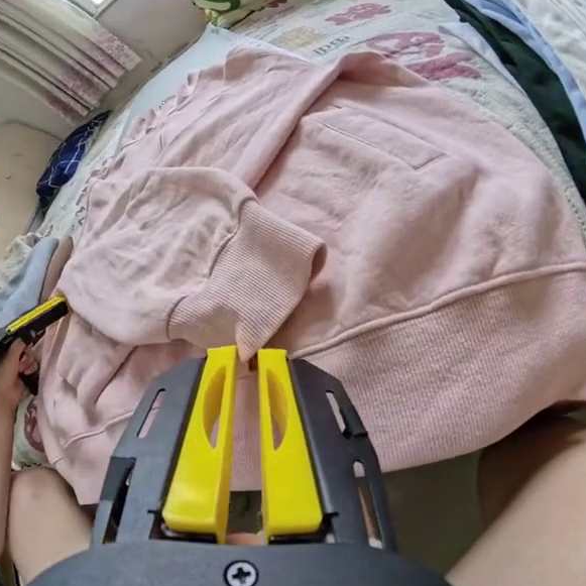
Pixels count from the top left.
The camera's distance to the point at (38, 206) comes out to 147.1 cm.
Along the camera's viewing axis, the point at (178, 136) is 48.1 cm out.
Measured from the camera, the farther of the point at (121, 418) and the point at (344, 257) is the point at (121, 418).
In this image, the depth of the point at (366, 145) is roughly 25.7 cm.
